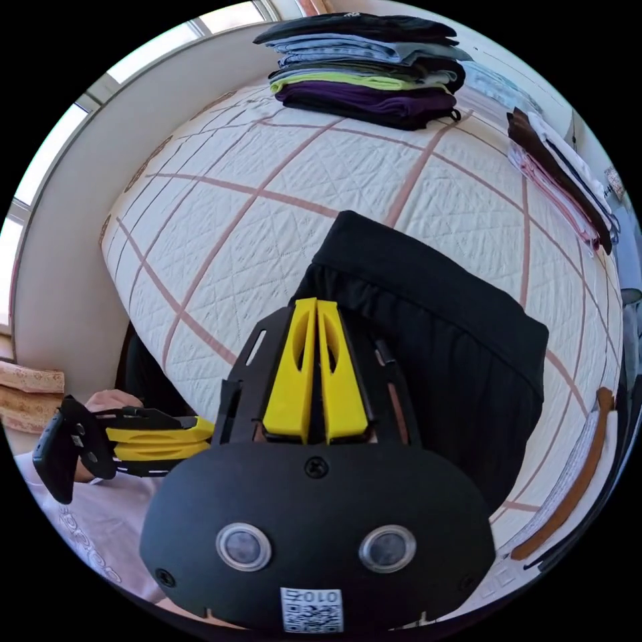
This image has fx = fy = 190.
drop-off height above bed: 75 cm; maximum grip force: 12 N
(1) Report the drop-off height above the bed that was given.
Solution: The drop-off height above the bed is 75 cm.
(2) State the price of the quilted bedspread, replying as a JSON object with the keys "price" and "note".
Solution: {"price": null, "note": "The price can't be told from the photo."}
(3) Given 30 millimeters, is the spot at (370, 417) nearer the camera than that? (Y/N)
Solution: N
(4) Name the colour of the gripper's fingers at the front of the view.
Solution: The gripper's fingers are yellow.
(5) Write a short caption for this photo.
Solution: A gripper with yellow fingers handles a dark folded garment on a bed, with stacks of clothes nearby.
